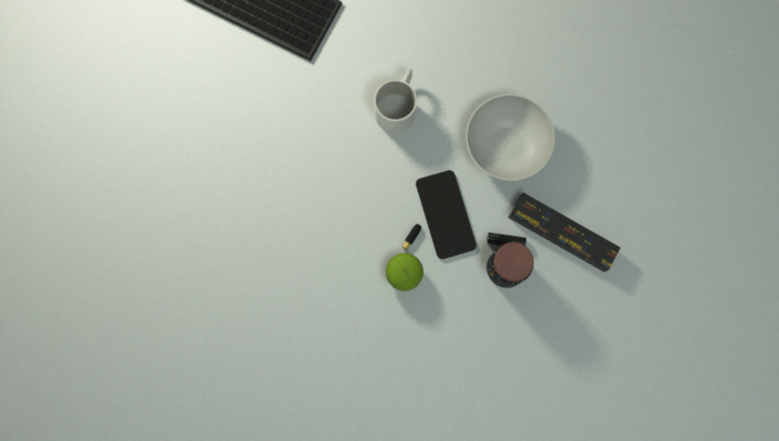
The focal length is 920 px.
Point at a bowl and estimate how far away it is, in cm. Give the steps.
Position in the image: (510, 137)
Edges: (466, 137), (554, 137)
Span in the image = 554 − 466 = 88 px
Physical span ≈ 16.0 cm
Depth = focal length × physical span ÷ span in the image = 920 × 16.0 ÷ 88 = 167.3 cm
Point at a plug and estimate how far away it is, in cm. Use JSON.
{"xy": [412, 236], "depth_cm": 167.2}
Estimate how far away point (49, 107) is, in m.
1.724
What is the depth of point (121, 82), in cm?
173.2
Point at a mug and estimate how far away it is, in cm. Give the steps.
Position in the image: (395, 104)
Edges: (393, 79), (398, 133)
Span in the image = √((398 − 393)² + (133 − 79)²) = 54 px
Physical span ≈ 9.7 cm
Depth = focal length × physical span ÷ span in the image = 920 × 9.7 ÷ 54 = 165.3 cm
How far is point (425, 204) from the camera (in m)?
1.689
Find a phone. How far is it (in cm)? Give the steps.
Position in the image: (445, 214)
Edges: (434, 175), (458, 255)
Span in the image = √((458 − 434)² + (255 − 175)²) = 84 px
Physical span ≈ 15.5 cm
Depth = focal length × physical span ÷ span in the image = 920 × 15.5 ÷ 84 = 169.8 cm
